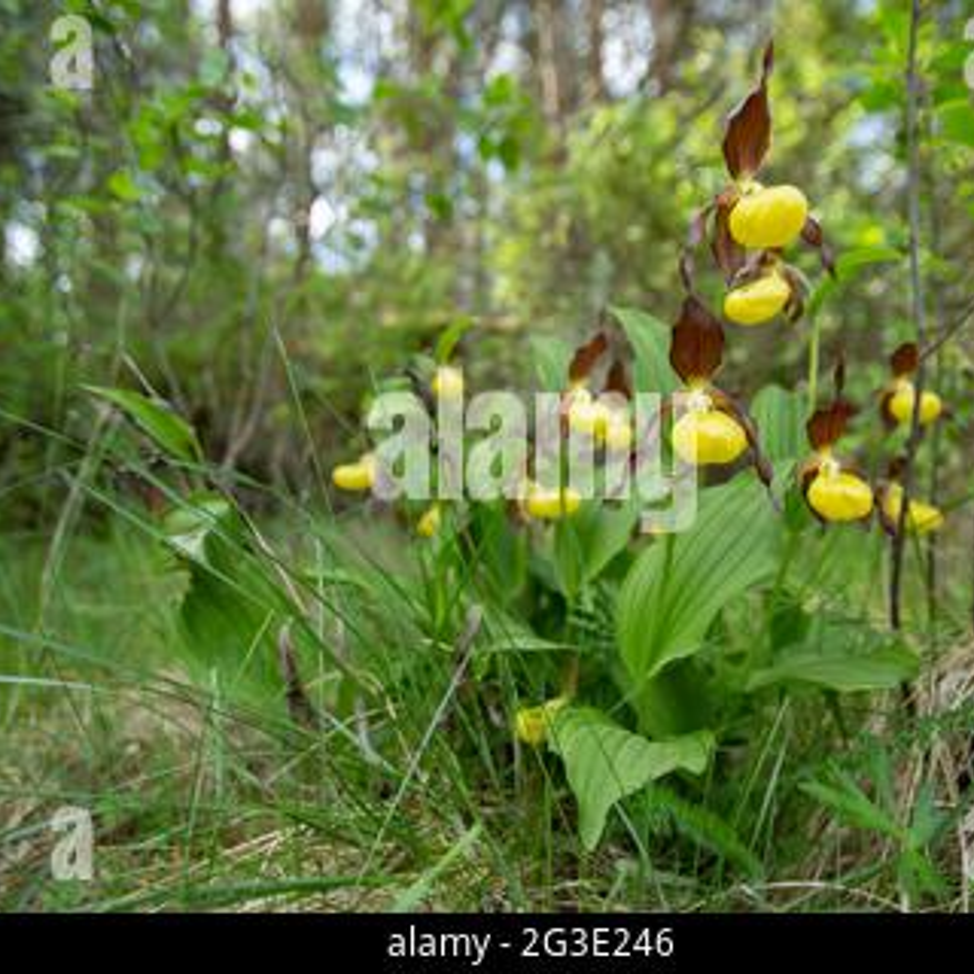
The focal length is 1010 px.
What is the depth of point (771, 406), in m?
0.522
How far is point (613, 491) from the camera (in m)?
0.493
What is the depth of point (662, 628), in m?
0.456
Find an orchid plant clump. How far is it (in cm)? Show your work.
Pixel: (728, 509)
Opposite edges: (588, 844), (771, 47)
Size in the image = √((771 − 588)² + (844 − 47)²) = 818 px
Physical size ≈ 37.7 cm
Depth = focal length × physical size ÷ size in the image = 1010 × 37.7 ÷ 818 = 46.5 cm
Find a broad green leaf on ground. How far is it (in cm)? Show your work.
Pixel: (695, 576)
Opposite edges: (625, 665), (765, 494)
Size in the image = √((765 − 625)² + (665 − 494)²) = 221 px
Physical size ≈ 10.1 cm
Depth = focal length × physical size ÷ size in the image = 1010 × 10.1 ÷ 221 = 46.2 cm
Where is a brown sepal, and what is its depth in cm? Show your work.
Pixel: (750, 126)
Opposite edges: (738, 178), (771, 44)
Size in the image = √((771 − 738)² + (178 − 44)²) = 138 px
Physical size ≈ 5.8 cm
Depth = focal length × physical size ÷ size in the image = 1010 × 5.8 ÷ 138 = 42.4 cm
